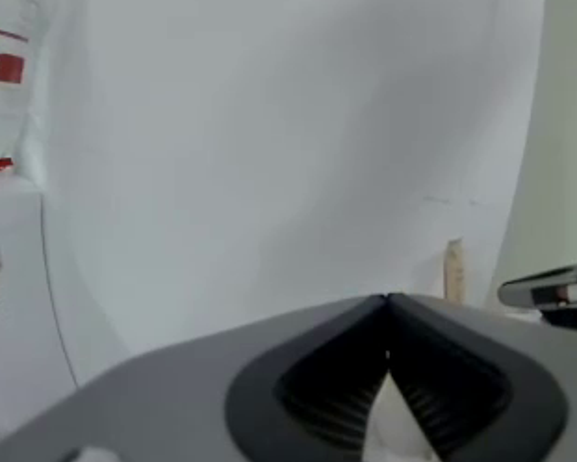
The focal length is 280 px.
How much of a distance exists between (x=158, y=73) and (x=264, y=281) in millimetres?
416

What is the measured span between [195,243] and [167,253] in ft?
0.23

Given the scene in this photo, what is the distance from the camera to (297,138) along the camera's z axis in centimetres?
42.4

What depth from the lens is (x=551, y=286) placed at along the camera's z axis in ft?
0.69

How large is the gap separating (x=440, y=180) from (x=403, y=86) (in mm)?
161

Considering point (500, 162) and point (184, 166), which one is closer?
point (500, 162)

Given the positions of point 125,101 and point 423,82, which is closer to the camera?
point 423,82

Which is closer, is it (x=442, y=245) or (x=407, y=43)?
(x=407, y=43)

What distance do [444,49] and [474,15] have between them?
84 millimetres

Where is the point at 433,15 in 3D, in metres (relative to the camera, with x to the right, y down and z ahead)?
(0.208, -0.331, 0.306)

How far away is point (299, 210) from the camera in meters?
0.46

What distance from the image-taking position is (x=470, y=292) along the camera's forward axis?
0.42 m

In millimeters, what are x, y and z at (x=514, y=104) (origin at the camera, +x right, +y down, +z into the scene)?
(349, -189, 311)

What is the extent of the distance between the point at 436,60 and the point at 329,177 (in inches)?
9.97

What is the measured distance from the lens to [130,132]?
1.680ft

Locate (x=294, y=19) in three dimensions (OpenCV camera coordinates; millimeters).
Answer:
(-10, -331, 371)

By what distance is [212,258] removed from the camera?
0.53 metres

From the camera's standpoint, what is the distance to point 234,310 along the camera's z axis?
0.55 metres

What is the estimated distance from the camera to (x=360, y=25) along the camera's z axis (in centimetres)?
34.5

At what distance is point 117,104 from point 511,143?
0.72 meters

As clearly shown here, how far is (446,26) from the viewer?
306mm
